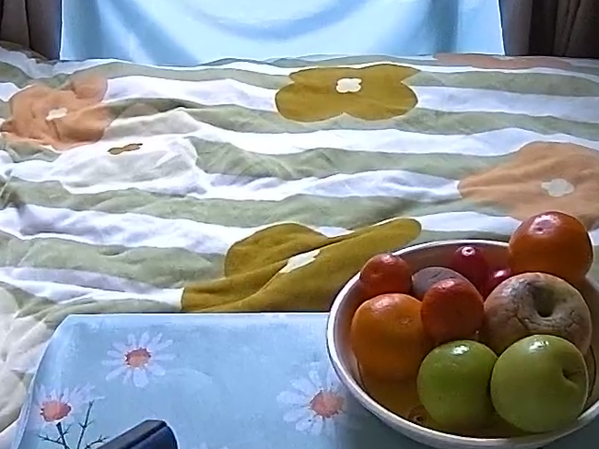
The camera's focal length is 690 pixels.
To make space for a caption beside the orange at [390, 344], away from the wrinkled brownish apple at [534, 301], should the image be padded on the left or right edge?
left
Asked which side of the wrinkled brownish apple the orange at [390, 344] is on, which answer would be a lie, left or right?
right
